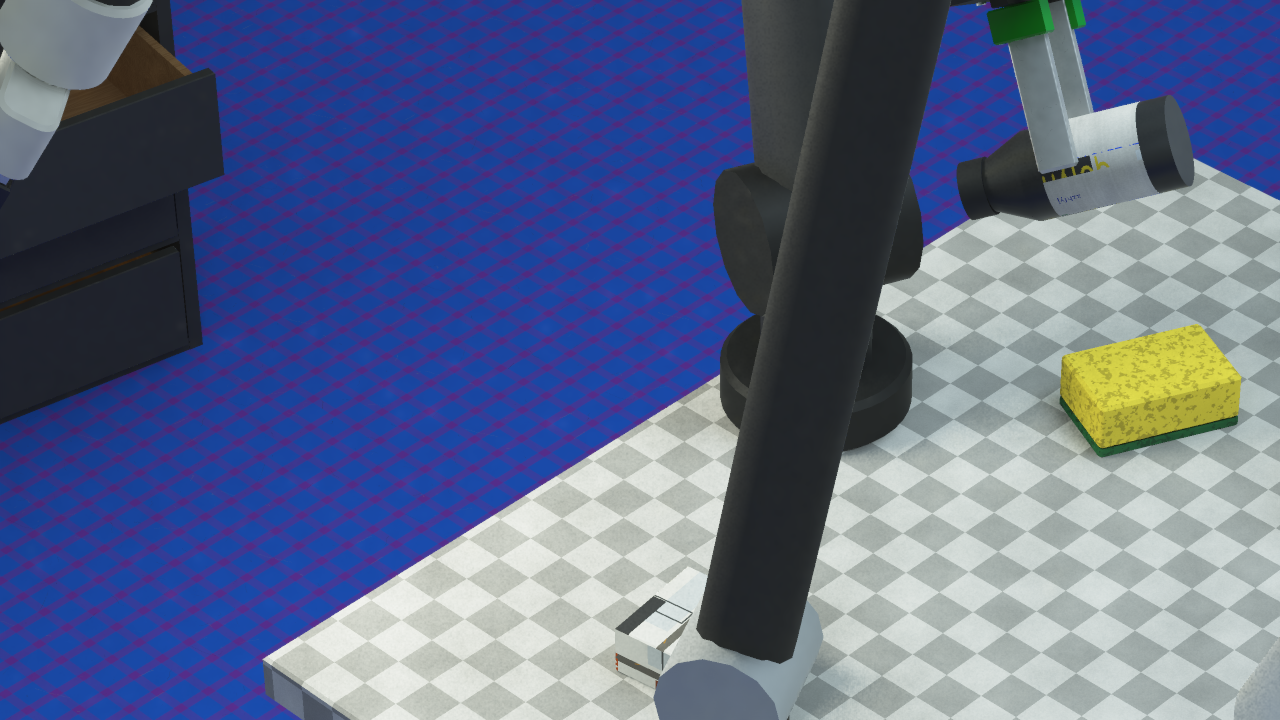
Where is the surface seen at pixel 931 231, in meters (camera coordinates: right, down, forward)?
(0.285, -0.126, 4.207)

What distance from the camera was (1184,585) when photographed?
2.446 m

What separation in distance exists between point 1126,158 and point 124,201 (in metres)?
1.798

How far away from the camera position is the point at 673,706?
7.273 ft

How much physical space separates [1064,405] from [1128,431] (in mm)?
54

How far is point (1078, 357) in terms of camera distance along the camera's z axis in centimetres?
256.1

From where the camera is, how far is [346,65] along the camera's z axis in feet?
14.655

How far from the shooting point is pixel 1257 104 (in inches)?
172.40

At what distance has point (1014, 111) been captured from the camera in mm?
4376

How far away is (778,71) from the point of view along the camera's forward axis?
8.007 ft

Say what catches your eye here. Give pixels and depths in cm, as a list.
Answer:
- sponge [1149, 390]: 253.4 cm

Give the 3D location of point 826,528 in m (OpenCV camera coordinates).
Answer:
(0.108, 0.098, 2.493)

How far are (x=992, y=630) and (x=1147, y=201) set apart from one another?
17.37 inches

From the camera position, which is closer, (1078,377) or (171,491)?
(1078,377)

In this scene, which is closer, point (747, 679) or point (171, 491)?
point (747, 679)

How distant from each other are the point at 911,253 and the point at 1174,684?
0.303 meters

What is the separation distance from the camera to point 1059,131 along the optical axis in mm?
2123

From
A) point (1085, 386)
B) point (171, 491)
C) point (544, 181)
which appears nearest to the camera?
point (1085, 386)
